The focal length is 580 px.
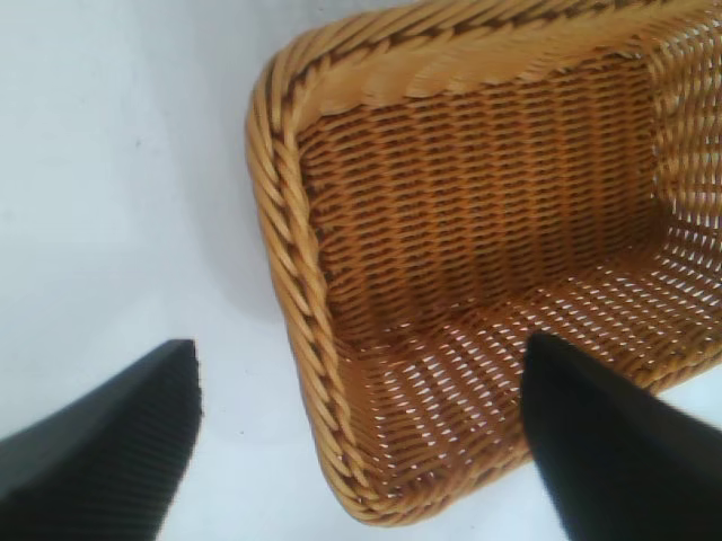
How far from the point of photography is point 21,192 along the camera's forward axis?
23.4cm

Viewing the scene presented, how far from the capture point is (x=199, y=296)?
0.274 meters

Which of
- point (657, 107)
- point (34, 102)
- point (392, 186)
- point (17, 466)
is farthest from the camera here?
point (657, 107)

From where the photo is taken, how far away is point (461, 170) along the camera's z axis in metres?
0.296

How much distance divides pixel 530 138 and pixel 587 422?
0.773 ft

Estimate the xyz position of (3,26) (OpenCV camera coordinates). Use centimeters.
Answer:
(-13.6, -8.6, 22.0)

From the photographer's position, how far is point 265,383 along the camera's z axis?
0.980ft

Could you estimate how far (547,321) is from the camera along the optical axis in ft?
1.029

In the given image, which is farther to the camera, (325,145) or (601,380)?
(325,145)

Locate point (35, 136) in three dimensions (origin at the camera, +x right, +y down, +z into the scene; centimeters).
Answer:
(-13.1, -4.7, 23.2)

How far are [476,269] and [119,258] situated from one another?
0.585 feet

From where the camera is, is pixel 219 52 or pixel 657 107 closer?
pixel 219 52

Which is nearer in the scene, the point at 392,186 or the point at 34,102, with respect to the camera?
the point at 34,102

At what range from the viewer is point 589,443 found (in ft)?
0.308

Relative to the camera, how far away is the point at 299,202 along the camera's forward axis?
185 mm

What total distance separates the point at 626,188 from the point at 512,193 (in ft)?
0.258

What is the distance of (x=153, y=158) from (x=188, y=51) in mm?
48

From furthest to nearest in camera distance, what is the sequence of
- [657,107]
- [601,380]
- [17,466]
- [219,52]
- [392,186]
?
[657,107] > [392,186] > [219,52] > [601,380] > [17,466]

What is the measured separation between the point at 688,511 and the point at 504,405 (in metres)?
0.207

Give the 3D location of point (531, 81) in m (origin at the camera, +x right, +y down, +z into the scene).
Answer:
(0.083, -0.088, 0.296)

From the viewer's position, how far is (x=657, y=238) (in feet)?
1.169

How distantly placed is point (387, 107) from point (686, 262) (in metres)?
0.201

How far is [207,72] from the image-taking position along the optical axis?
254 mm
